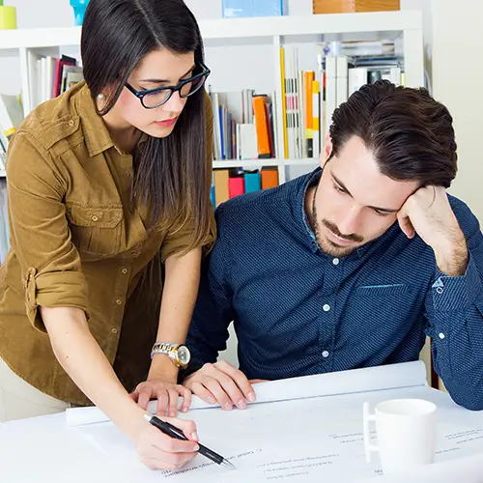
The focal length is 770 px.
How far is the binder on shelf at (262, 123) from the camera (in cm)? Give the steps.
Edge pixels: (258, 95), (265, 158)
Physical span ≈ 22.0 cm
Span in pixels = √((265 - 258)² + (158 - 95)²) = 63 px
Distance from the camera = focal length × physical span / span in pixels = 770 × 22.0 / 63 = 268.9 cm
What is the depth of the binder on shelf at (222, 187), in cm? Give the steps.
Edge pixels: (217, 169), (217, 206)
Physical span ≈ 12.8 cm
Span in pixels = 206 - 169 = 37 px
Distance from the camera = focal length × physical span / span in pixels = 770 × 12.8 / 37 = 266.4 cm
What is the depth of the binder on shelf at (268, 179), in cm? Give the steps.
Edge pixels: (269, 166), (269, 188)
Physical span ≈ 7.7 cm
Span in pixels = 188 - 166 = 22 px
Distance from the camera = focal length × physical span / span in pixels = 770 × 7.7 / 22 = 269.5 cm
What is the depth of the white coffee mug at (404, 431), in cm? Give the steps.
Edge pixels: (363, 435), (436, 435)
Physical span ≈ 8.6 cm
Span in pixels = 436 - 363 = 73 px
Distance from the camera = focal length × physical span / span in pixels = 770 × 8.6 / 73 = 90.7 cm
